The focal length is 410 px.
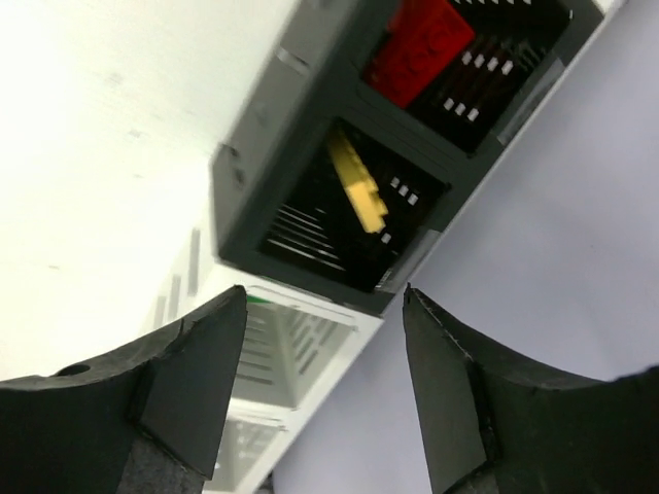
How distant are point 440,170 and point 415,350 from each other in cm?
10.6

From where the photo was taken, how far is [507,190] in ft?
1.255

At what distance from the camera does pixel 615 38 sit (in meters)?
0.342

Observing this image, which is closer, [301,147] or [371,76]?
[301,147]

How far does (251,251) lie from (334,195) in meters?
0.128

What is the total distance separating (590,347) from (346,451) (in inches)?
11.03

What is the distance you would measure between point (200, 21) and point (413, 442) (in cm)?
37.8

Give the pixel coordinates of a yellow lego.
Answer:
[360, 189]

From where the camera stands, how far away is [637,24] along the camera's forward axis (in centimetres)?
33.2

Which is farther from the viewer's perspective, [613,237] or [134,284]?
[134,284]

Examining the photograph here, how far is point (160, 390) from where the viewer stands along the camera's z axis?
80mm

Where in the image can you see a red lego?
(417,46)

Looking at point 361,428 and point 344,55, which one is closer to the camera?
point 344,55

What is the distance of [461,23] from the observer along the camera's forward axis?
23.1 centimetres

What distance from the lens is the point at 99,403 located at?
60mm

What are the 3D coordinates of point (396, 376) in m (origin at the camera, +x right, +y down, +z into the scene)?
(0.061, 0.136, 0.417)

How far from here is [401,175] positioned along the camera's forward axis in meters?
0.237

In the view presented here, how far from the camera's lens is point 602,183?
30.9 centimetres

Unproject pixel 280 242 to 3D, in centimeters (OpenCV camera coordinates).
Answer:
(-3.2, -0.1, 22.3)
